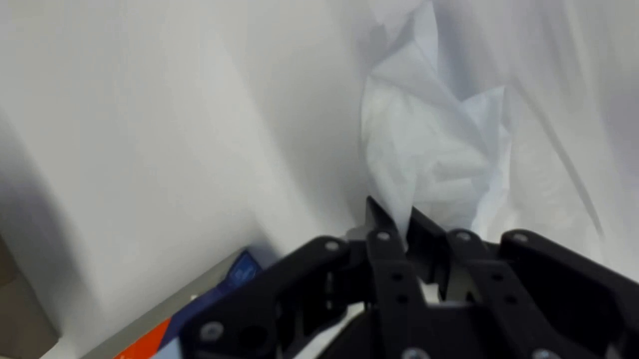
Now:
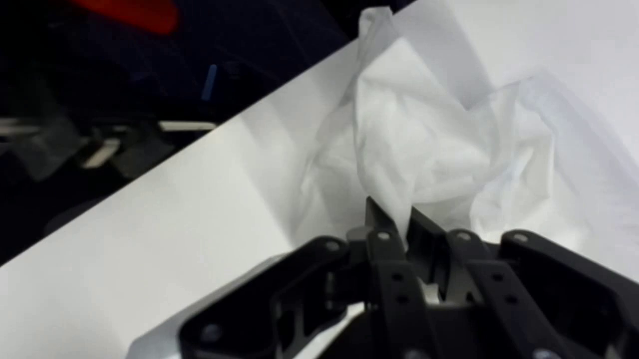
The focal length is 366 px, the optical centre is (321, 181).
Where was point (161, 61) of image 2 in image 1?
out of view
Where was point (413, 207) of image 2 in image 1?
moved
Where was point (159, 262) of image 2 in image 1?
[40, 41]
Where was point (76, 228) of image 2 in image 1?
out of view
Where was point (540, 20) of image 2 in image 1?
out of view
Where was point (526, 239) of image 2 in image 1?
on the gripper
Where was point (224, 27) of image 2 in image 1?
out of view
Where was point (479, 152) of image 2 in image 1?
moved
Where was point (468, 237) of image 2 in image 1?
on the gripper
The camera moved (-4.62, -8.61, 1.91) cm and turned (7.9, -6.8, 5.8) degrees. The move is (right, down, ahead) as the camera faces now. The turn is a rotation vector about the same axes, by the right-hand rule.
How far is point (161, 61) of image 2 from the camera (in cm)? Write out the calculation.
Same point in image 1: out of view, so can't triangulate
Depth by eye ≈ 108.3 cm
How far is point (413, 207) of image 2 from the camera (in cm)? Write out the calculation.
Same point in image 1: it moved, so can't triangulate
Depth by eye ≈ 15.5 cm
